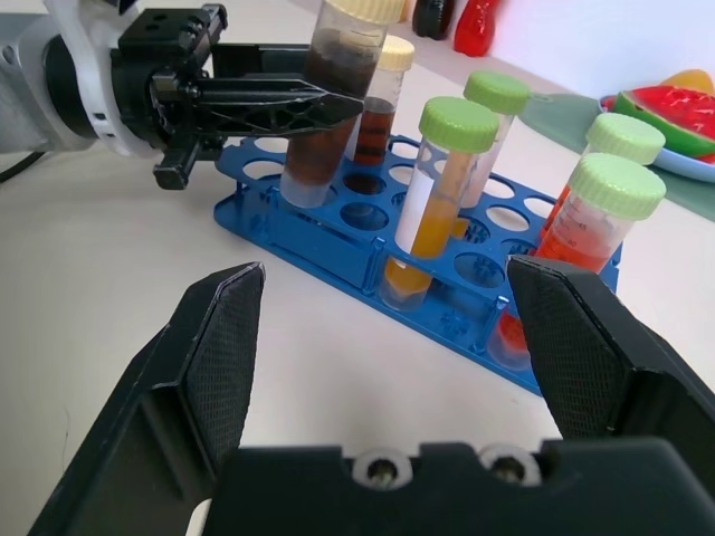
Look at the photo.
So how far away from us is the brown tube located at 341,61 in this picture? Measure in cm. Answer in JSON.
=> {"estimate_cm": 19.1}
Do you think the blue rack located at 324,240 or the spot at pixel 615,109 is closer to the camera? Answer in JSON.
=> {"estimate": "blue rack located at 324,240"}
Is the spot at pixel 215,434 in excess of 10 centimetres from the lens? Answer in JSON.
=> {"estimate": false}
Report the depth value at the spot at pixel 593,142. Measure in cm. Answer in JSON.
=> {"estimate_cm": 22.5}
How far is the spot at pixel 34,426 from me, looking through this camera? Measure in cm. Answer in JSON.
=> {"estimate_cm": 17.9}
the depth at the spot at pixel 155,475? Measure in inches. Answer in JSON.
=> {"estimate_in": 2.4}
